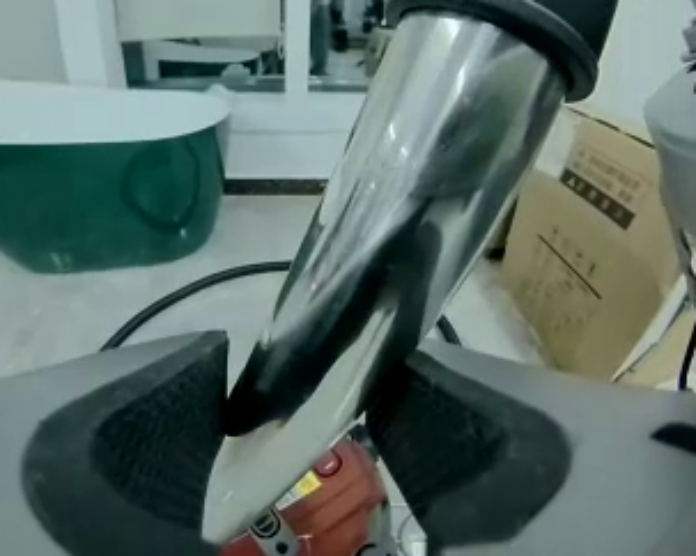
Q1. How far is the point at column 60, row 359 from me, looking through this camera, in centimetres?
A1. 83.6 cm.

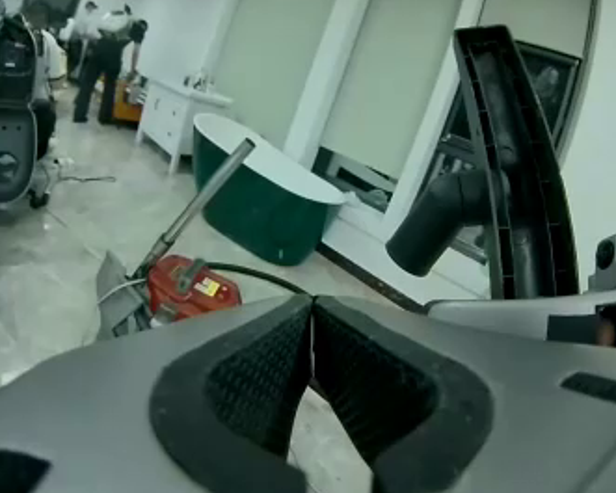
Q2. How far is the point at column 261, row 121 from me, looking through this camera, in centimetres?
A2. 238.3 cm.

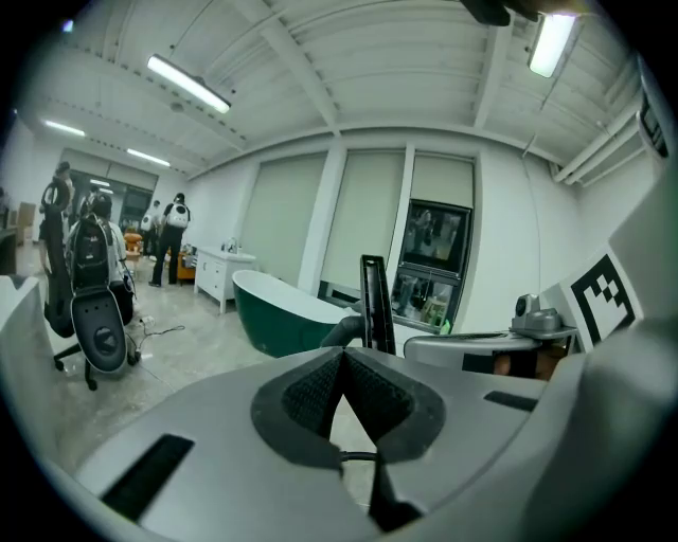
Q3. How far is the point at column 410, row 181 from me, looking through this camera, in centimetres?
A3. 153.9 cm.

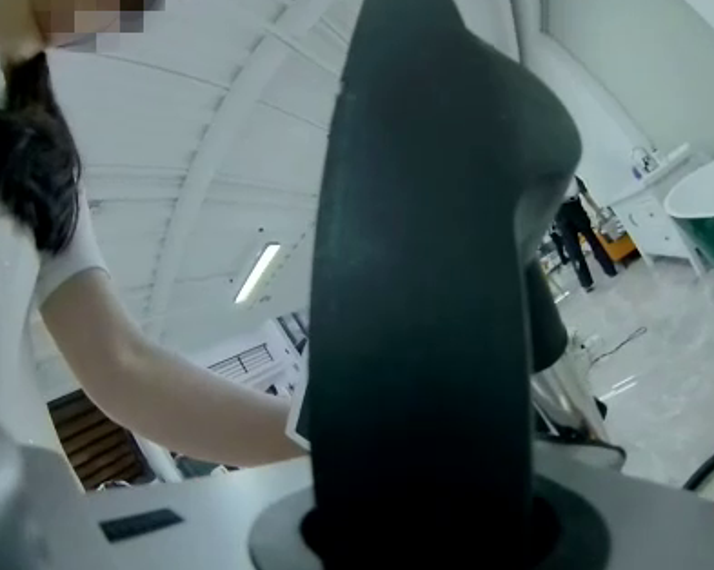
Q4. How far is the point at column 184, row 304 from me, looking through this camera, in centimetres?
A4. 361.7 cm.

